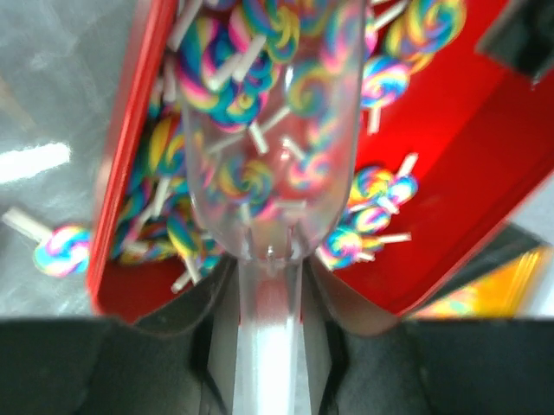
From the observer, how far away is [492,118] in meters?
0.193

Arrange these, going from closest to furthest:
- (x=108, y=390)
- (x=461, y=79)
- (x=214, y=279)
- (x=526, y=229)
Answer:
1. (x=108, y=390)
2. (x=214, y=279)
3. (x=461, y=79)
4. (x=526, y=229)

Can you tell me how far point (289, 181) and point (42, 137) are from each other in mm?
105

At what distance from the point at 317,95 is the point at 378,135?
95mm

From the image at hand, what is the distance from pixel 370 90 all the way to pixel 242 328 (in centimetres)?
11.9

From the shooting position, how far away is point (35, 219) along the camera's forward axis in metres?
0.153

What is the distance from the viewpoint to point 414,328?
0.035 metres

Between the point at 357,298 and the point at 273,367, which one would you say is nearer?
the point at 357,298

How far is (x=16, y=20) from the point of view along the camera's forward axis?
118mm

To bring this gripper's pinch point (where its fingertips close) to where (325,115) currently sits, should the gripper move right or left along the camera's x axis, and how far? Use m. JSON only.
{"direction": "right", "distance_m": 0.019}

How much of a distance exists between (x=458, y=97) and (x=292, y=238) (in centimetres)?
14.3

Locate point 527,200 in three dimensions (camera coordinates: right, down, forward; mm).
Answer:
(133, -4, 177)

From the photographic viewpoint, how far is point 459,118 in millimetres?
201

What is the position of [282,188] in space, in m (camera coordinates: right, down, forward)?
(0.002, -0.007, 0.115)

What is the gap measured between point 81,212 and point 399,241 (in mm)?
198

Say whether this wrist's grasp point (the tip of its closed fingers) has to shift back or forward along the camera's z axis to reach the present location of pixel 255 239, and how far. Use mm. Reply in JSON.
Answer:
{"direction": "back", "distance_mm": 33}

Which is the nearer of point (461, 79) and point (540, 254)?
point (461, 79)

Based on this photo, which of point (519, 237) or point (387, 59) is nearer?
point (387, 59)

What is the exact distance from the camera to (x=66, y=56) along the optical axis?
0.128 metres

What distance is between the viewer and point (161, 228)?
0.178m

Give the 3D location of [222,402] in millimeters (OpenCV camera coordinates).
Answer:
(-14, 51, 88)

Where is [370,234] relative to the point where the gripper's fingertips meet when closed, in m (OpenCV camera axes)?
(0.070, -0.002, 0.093)

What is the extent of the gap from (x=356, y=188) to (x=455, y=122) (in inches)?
2.83

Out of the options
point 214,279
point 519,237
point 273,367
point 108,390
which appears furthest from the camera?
point 519,237

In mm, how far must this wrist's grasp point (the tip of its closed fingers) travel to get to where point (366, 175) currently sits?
91

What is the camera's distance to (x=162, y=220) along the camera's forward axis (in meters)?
0.175

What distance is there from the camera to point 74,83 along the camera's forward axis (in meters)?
0.133
